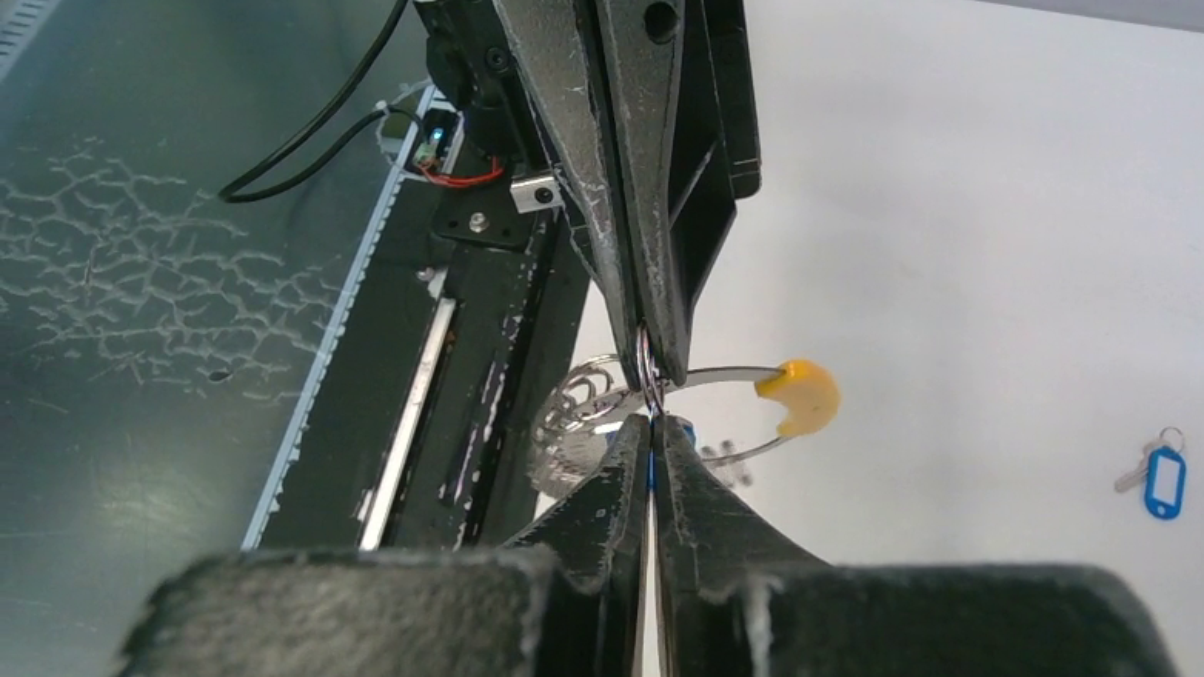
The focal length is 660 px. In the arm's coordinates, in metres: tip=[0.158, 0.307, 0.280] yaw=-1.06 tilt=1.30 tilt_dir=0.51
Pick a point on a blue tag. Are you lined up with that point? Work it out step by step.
Blue tag: pixel (1167, 468)
Where the gripper would land if it went straight down: (653, 561)
Gap right in the image ~ 0.338 m
Gap up in the image ~ 0.057 m
Image right, in the arm's axes = (cos(yaw), sin(yaw)) = (cos(-1.06), sin(-1.06)) = (0.489, -0.872)
Image up, in the arm's axes = (-sin(yaw), cos(yaw)) = (0.872, 0.489)
Move = gap right * image right + gap up * image up = 0.338 * (0.489, -0.872) + 0.057 * (0.872, 0.489) = (0.215, -0.267) m
Goal = tip + move = (0.158, 0.307) + (0.215, -0.267) = (0.373, 0.040) m
Distance to move = sqrt(0.215**2 + (-0.267)**2) = 0.343 m
Lined up (within 0.02 m)? 0.343 >= 0.02, so no
